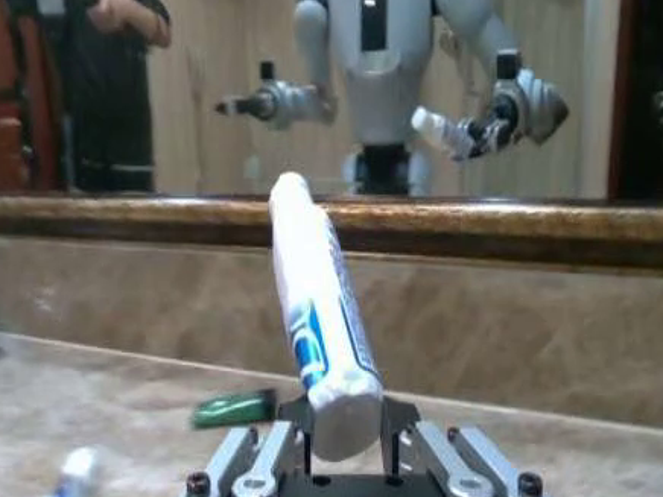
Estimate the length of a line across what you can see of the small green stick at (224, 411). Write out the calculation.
Actual span ≈ 9.8 cm
Endpoints: (192, 416), (276, 404)
Span in pixels = √((276 - 192)² + (416 - 404)²) = 85 px
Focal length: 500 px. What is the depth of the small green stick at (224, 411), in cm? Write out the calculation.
Distance from the camera = focal length × actual span / span in pixels = 500 × 9.8 / 85 = 57.6 cm
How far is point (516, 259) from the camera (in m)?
0.526
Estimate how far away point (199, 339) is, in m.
0.680
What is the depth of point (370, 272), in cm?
58.1
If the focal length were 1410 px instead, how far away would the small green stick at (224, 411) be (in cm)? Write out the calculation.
Distance from the camera = focal length × actual span / span in pixels = 1410 × 9.8 / 85 = 162.6 cm
